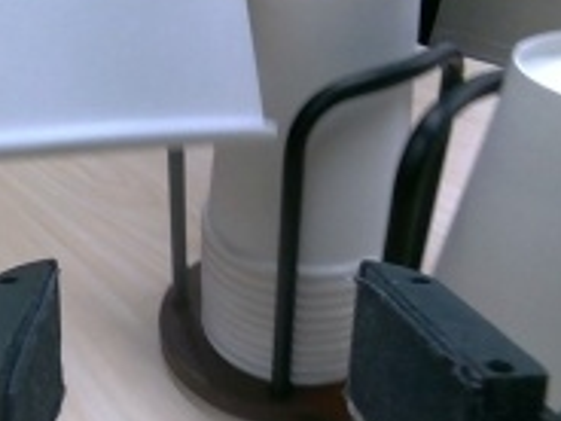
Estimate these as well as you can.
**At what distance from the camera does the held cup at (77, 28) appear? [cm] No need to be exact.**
12

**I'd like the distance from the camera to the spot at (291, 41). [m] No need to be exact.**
0.19

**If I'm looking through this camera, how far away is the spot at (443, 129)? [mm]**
168

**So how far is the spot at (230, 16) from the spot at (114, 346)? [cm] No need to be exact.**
18

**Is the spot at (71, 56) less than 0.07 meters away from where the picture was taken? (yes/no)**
No.

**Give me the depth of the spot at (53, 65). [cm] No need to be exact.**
11

